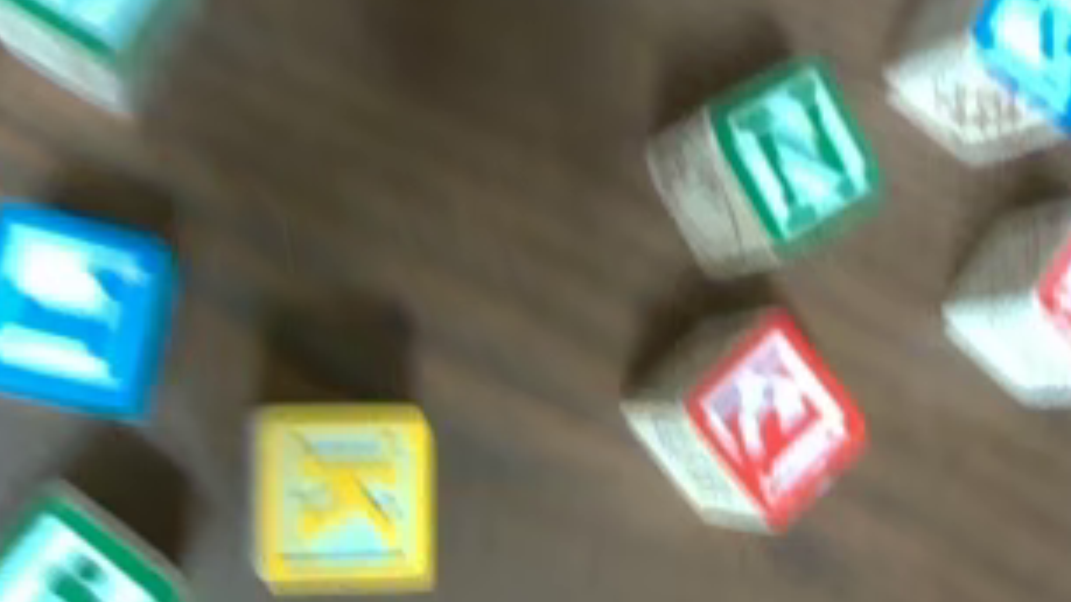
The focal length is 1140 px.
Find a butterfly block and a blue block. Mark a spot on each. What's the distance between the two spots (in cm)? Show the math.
Butterfly block: pixel (1013, 40), depth ~ 23.5 cm
Blue block: pixel (64, 313), depth ~ 19.2 cm
Gap in the image plane ~ 19.3 cm
Depth gap = 23.5 - 19.2 = 4.3 cm
Straight-line distance = sqrt(gap in the image plane**2 + depth gap**2) = sqrt(19.3**2 + 4.3**2) = 19.8 cm
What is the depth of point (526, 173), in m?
0.243
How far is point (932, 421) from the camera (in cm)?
25.9
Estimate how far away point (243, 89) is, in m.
0.232
